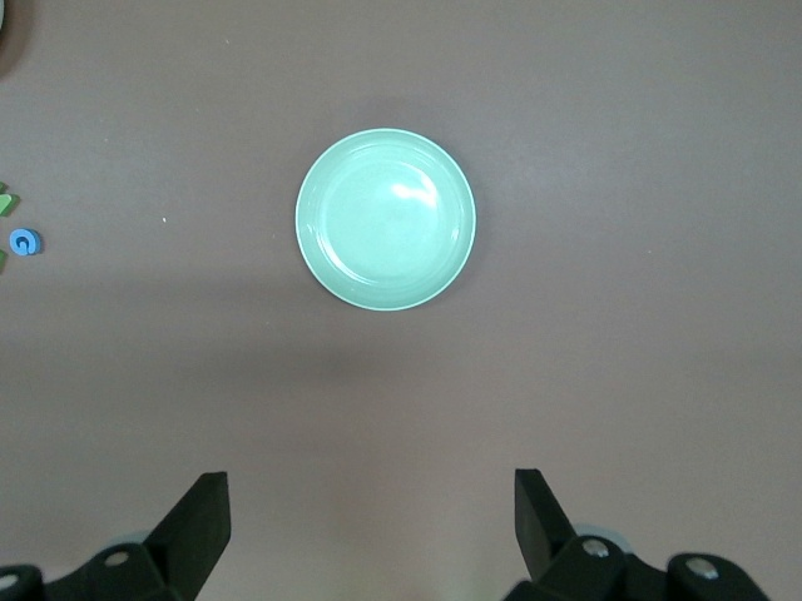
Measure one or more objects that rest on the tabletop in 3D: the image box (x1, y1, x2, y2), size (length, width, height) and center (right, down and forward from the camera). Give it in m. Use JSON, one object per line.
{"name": "mint green plate", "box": [296, 129, 476, 311], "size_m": [0.195, 0.195, 0.017], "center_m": [-0.017, -0.088, 0.548]}

